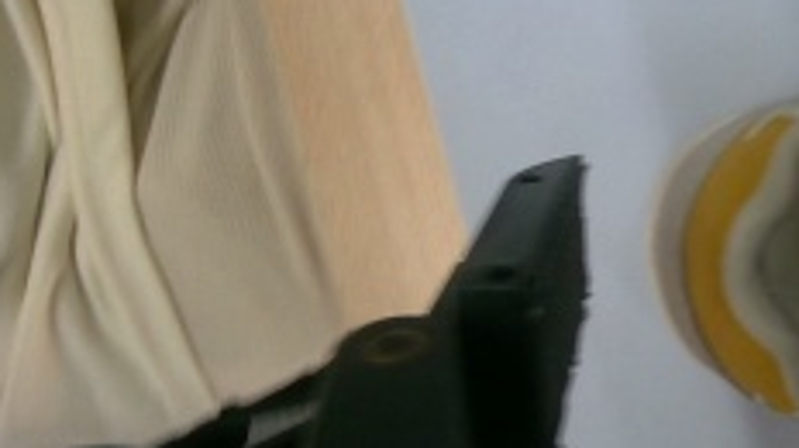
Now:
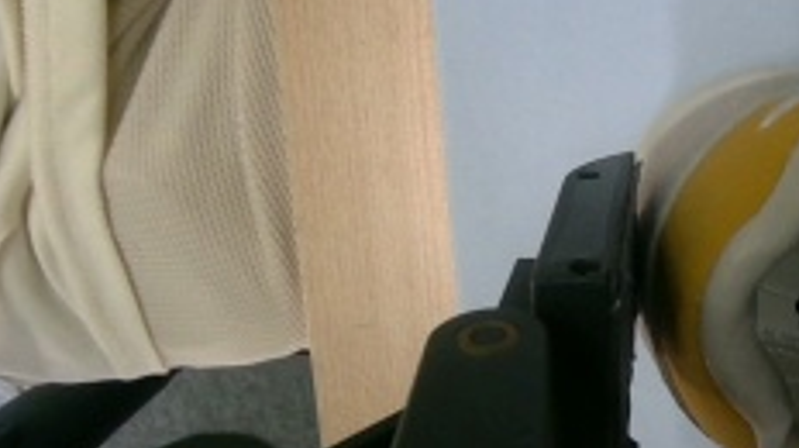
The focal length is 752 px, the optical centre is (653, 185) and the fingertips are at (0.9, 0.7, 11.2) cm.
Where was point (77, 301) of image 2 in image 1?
[126, 331]
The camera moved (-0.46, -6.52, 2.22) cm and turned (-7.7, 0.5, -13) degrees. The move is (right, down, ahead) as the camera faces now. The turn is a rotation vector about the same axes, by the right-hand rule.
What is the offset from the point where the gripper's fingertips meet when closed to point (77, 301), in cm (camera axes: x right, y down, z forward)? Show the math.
Same point in image 1: (126, 331)
Lens distortion: small
Without the rotation = (126, 331) rotated by (7.7, -0.5, 13) degrees = (112, 107)
Disparity in y = 107 − 301 = -194 px
Pixels from centre = 107 − 185 = -78 px
Depth = (focal length × move down − pixels from centre × move ahead) ÷ disparity = (752 × (-6.52) − (-78) × 2.22) ÷ (-194) = (-4903.04 − (-173.16)) ÷ (-194) = -4729.88 ÷ (-194) = 24.4 cm
Right of the camera ≈ -18.9 cm
Down from the camera ≈ 3.8 cm
Offset = (right, down, depth) − fingertips = (-18.9, 3.8, 24.4) − (0.9, 0.7, 11.2) = (-19.8, 3.1, 13.2) cm
Between the fingers? no
